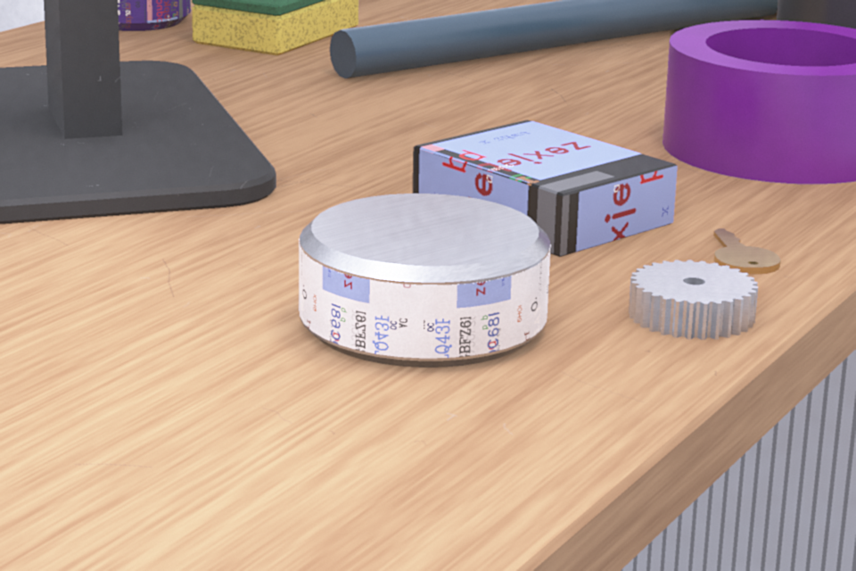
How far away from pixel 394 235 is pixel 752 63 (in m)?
0.253

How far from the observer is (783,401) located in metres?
0.654

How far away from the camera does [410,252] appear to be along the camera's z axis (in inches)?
24.38

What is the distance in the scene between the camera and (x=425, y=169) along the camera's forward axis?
770mm

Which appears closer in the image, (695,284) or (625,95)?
(695,284)

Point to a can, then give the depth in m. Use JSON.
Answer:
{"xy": [423, 279], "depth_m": 0.606}

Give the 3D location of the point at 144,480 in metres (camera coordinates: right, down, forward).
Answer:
(-0.080, 0.055, 0.538)

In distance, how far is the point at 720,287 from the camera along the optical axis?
658mm

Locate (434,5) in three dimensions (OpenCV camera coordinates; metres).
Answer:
(0.004, -0.169, 1.150)

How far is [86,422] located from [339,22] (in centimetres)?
53.2

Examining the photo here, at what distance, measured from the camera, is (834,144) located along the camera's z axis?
81.6 cm

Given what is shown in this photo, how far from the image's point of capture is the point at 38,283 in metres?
0.685

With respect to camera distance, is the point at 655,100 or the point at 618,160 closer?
the point at 618,160

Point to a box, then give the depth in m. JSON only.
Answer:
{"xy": [553, 181], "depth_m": 0.730}

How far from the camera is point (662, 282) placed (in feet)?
2.173

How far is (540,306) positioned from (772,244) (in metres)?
0.148

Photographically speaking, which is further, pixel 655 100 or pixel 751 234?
pixel 655 100

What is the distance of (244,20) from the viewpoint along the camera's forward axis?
3.349 ft

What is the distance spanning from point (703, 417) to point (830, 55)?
1.134 ft
